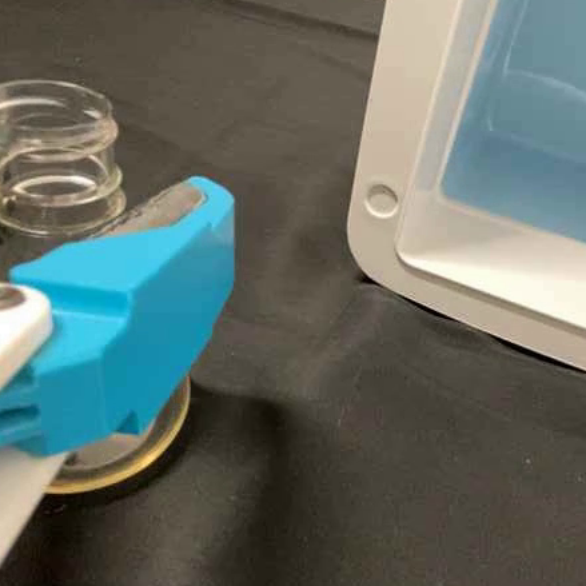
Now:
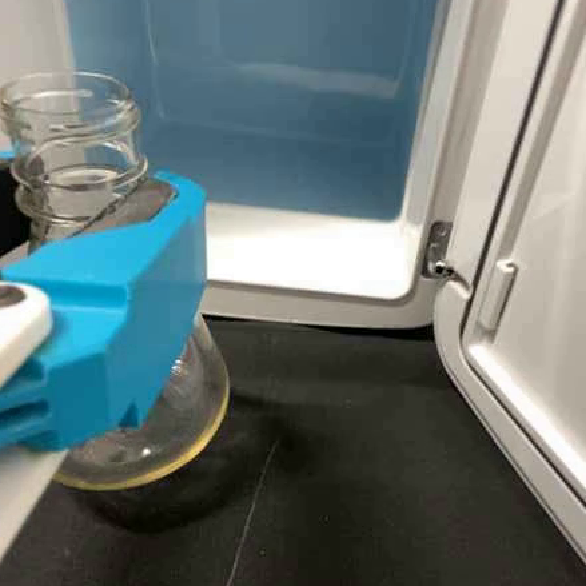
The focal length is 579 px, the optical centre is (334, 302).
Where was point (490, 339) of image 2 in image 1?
out of view
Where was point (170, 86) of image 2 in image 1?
[509, 102]
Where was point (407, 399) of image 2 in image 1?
out of view
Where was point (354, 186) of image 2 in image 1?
out of view
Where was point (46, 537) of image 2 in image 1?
[426, 564]
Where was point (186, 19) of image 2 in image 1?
[555, 38]
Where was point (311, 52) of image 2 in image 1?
out of view
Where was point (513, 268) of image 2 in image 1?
out of view
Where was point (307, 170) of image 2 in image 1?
out of view
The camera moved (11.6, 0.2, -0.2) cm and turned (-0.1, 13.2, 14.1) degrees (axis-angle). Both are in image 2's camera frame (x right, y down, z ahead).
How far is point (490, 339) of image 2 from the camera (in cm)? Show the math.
In image 1: out of view, so can't triangulate
Depth ≈ 27.3 cm
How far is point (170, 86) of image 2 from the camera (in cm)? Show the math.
In image 1: (509, 102)
Lens distortion: small
Corrected for the turn = (509, 102) rotated by (0.1, -13.2, -14.1) degrees = (320, 88)
Shift in x = 320 - 170 = 150 px
Pixels from centre = 320 - 334 = -14 px
Depth = (focal length · move right - pixels from centre · move ahead) / shift = (579 · 11.6 - (-14) · (-0.2)) / 150 = (6716.4 - 2.8) / 150 = 6713.6 / 150 = 44.8 cm
